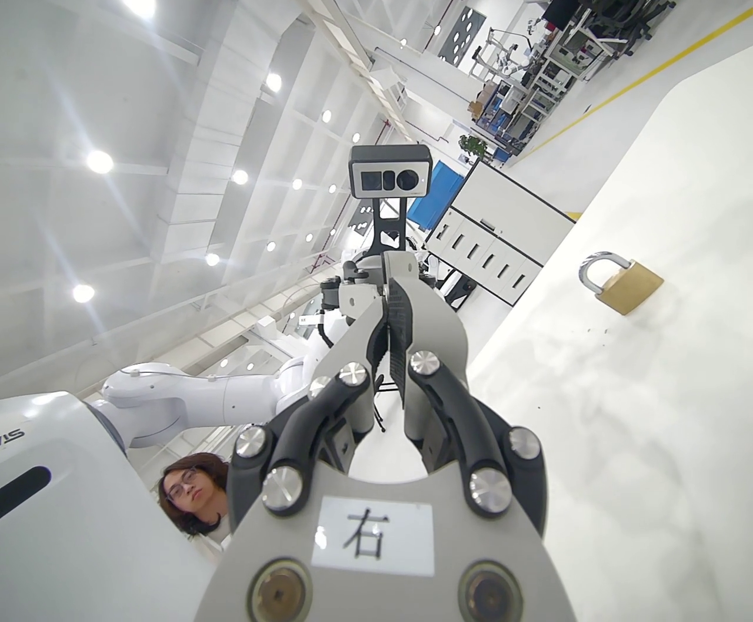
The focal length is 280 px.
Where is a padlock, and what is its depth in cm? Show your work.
Location: (625, 283)
Endpoints: (602, 303), (630, 260)
Span in pixels = sqrt((630 - 602)^2 + (303 - 260)^2) = 51 px
True span ≈ 4.5 cm
Depth = focal length * true span / span in pixels = 280 * 4.5 / 51 = 24.7 cm
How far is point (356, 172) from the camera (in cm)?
23.6
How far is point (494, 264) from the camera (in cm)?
202.9
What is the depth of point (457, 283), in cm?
347.5
